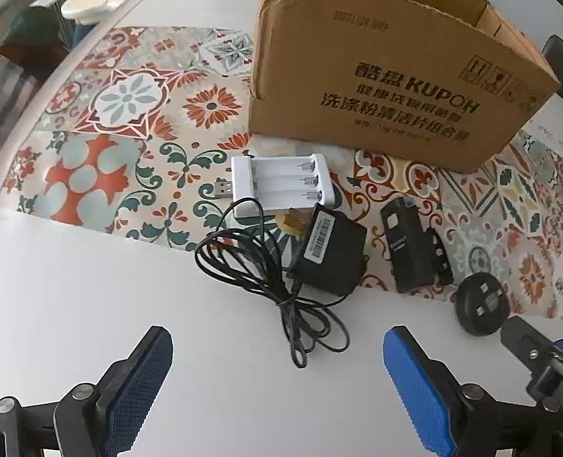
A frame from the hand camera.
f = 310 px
Operator: Do you have the open cardboard box in sight? Write 1 for yes and 0 for no.
Robot: 1
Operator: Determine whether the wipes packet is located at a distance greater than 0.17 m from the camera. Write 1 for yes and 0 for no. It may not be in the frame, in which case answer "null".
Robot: null
Operator: At which pixel can you see a black power adapter, and how far away, in m? It may not be in the frame, in which case answer "null".
Robot: x=331, y=252, 0.19 m
Operator: depth of the white battery charger
(Unit: m)
It may not be in the frame, in which case answer "null".
Robot: 0.23 m
Operator: Can you measure the surface at x=199, y=140 to the round black disc located at x=481, y=302? (Unit: m)
It may not be in the frame, in which case answer "null".
Robot: 0.27 m
